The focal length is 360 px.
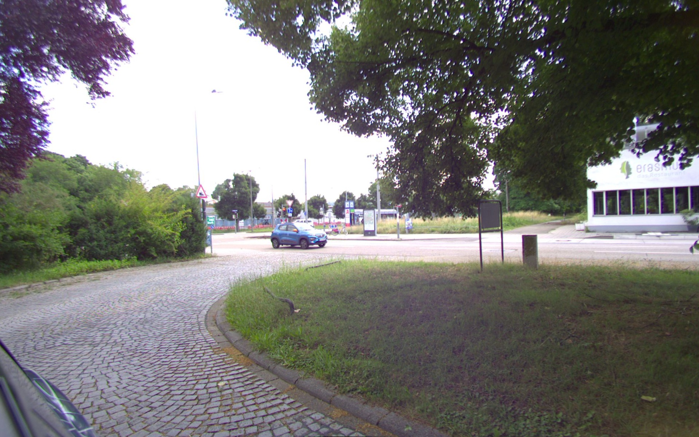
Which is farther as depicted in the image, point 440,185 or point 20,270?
point 20,270

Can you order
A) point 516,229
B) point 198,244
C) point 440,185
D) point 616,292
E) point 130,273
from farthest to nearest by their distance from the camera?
point 516,229 → point 198,244 → point 130,273 → point 440,185 → point 616,292

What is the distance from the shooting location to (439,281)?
322 inches

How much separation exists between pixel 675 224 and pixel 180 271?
26.2m

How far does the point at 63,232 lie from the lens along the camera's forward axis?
1343 cm

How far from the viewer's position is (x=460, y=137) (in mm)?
8752

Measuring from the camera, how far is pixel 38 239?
36.2 feet

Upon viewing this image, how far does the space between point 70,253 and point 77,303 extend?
661 cm

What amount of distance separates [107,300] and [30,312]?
144cm

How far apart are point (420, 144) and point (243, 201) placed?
65.2 m

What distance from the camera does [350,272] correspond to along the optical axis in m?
10.5

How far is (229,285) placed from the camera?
10.4m

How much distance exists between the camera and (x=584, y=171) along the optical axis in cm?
744

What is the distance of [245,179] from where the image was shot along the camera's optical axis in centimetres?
7522

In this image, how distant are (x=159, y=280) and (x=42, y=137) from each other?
6.18 meters

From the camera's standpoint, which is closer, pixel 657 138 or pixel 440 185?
pixel 657 138

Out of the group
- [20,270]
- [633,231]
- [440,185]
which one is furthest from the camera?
[633,231]

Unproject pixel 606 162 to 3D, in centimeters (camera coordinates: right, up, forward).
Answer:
(633, 127, 878)

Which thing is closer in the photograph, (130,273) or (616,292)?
(616,292)

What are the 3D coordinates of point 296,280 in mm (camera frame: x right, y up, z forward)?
(-1240, -1618, 9519)

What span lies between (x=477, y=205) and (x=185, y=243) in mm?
13806

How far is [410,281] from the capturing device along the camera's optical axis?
8491mm

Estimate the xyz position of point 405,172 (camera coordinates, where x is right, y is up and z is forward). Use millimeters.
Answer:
(1471, 1038, 8680)
